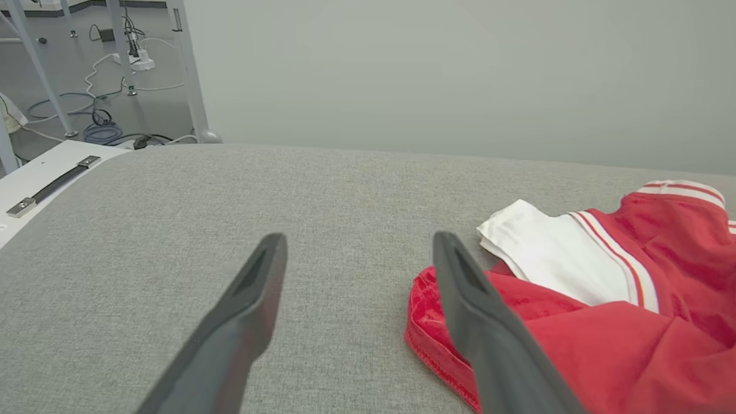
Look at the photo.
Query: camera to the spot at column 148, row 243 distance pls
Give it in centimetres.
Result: It's roughly 29.5 cm from the lens.
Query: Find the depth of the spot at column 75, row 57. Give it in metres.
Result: Somewhere near 1.753 m.
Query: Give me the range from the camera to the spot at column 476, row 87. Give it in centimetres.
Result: That's 63.1 cm.
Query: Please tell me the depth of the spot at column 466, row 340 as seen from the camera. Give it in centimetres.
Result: Looks like 8.4 cm.
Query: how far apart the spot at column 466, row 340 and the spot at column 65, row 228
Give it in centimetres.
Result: 37.2 cm
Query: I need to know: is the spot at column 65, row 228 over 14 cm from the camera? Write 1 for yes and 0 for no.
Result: 1
